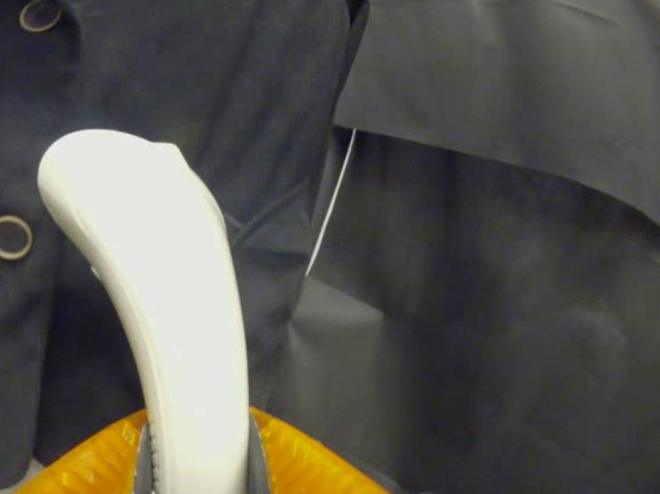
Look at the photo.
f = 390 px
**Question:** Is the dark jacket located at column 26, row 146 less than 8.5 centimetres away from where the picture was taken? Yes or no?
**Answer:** No

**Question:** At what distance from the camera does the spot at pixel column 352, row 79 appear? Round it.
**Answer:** 76 centimetres

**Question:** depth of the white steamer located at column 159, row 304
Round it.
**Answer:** 11 centimetres

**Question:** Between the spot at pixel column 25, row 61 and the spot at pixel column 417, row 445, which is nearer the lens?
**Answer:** The spot at pixel column 25, row 61

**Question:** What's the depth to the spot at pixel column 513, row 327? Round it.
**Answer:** 59 centimetres

